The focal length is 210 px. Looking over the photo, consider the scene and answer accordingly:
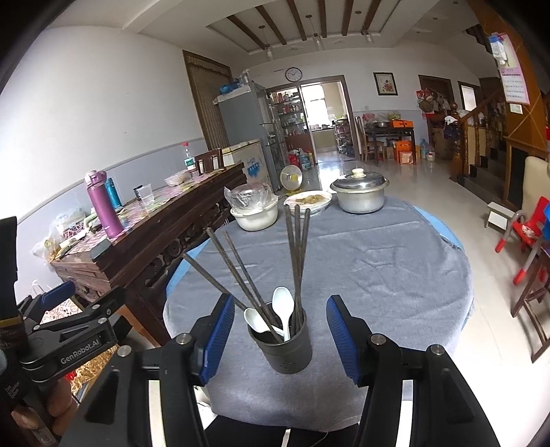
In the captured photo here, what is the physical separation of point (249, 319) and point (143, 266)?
448 mm

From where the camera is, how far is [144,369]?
0.062 m

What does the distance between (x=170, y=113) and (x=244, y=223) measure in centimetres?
204.2

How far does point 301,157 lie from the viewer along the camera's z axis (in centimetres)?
427.9

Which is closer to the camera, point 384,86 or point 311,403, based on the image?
point 311,403

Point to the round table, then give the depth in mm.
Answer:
[378,275], 430 mm

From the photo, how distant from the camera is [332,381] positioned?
262 mm

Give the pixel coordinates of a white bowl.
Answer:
[256, 215]

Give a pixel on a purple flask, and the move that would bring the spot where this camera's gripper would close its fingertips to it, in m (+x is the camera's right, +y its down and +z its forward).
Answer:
(103, 206), offset (-0.527, -0.144, 0.337)

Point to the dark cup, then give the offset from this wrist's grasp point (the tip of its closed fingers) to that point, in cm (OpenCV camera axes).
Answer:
(285,347), offset (0.8, 9.7, 11.7)

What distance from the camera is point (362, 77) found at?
3.288m

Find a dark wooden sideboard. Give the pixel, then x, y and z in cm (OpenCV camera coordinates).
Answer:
[155,234], at (-38.7, -2.6, 58.1)

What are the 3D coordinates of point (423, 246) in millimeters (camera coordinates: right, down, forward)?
(383, 11, 466)

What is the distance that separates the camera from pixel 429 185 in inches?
91.94

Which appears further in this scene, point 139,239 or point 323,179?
point 323,179

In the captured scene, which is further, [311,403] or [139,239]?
[139,239]

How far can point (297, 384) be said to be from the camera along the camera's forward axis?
271mm

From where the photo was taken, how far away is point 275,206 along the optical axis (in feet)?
2.516

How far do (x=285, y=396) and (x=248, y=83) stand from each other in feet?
11.331

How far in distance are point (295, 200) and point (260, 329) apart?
0.697 metres

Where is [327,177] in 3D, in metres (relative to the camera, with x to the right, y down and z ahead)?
(0.842, -1.114, 3.458)

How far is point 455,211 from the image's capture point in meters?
1.624

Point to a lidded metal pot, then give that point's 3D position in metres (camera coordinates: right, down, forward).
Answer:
(359, 193), at (0.265, -0.163, 0.645)
